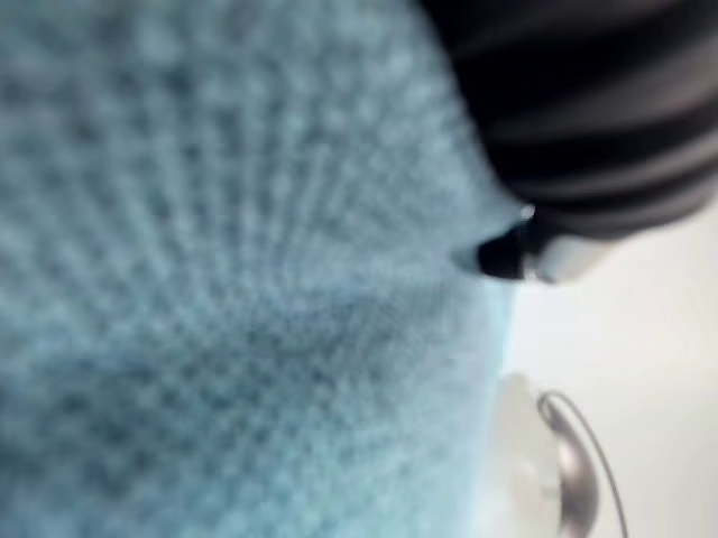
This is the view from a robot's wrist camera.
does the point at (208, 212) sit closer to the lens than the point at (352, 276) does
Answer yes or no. yes
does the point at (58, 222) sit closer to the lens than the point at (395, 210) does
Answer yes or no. yes
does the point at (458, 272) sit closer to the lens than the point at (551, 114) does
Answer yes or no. no
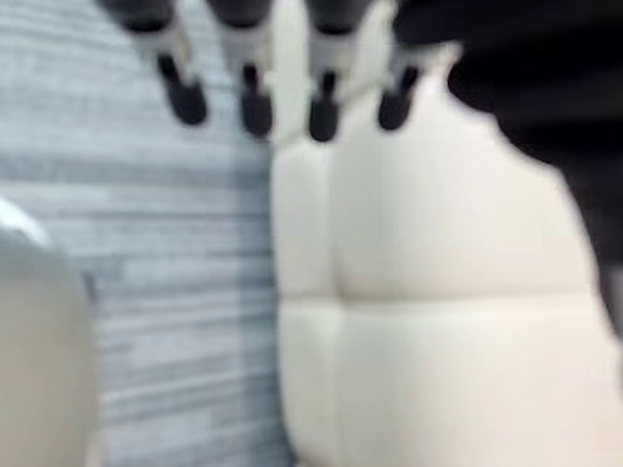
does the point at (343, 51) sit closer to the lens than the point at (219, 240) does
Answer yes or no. yes
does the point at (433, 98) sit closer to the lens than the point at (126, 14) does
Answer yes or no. no
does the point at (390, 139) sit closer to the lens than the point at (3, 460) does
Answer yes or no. no
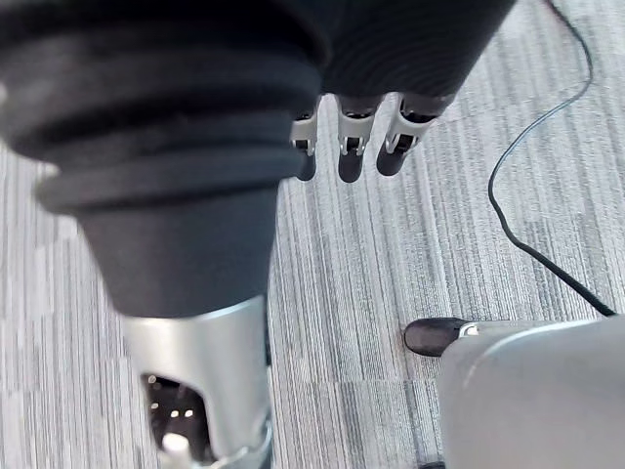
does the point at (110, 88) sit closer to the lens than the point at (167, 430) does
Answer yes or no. yes
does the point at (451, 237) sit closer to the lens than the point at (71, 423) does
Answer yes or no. yes
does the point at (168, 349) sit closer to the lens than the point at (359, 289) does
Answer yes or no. yes
